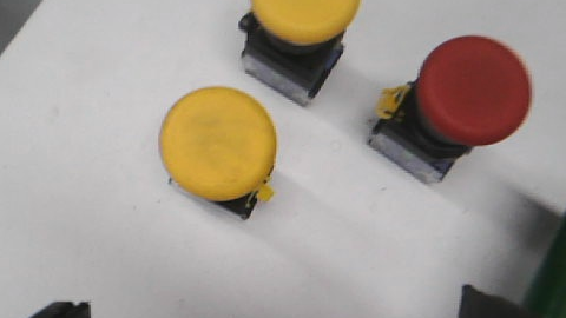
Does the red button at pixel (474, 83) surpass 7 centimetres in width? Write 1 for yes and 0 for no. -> 0
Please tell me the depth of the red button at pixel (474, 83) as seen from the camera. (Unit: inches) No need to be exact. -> 8
